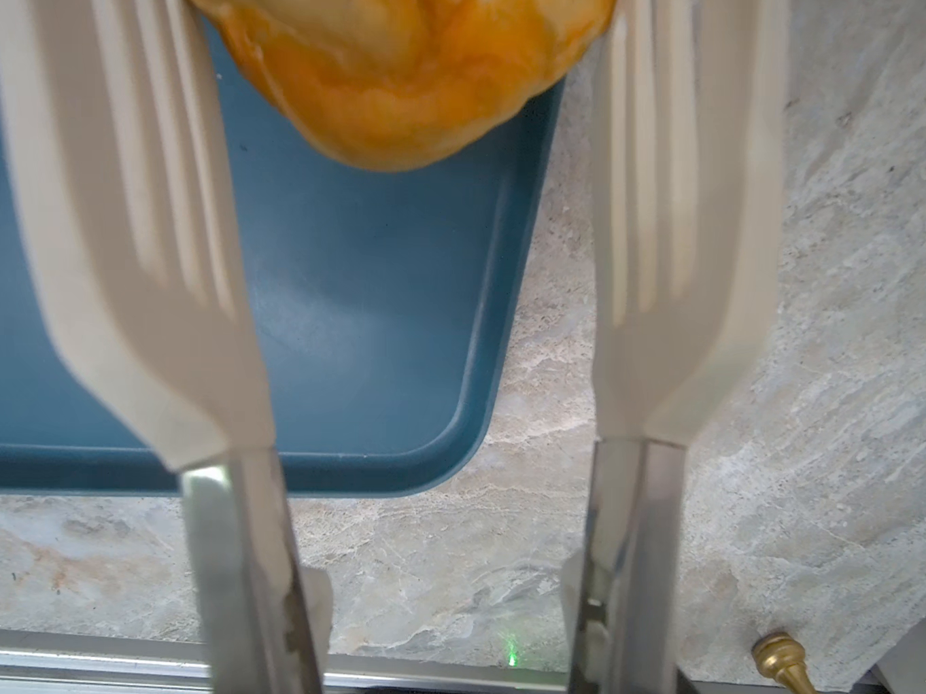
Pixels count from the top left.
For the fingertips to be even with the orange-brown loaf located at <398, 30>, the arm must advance 23 mm.
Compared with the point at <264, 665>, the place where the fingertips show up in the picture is higher.
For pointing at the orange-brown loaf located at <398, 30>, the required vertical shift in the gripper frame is up.
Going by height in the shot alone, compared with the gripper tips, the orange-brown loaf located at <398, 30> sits higher.
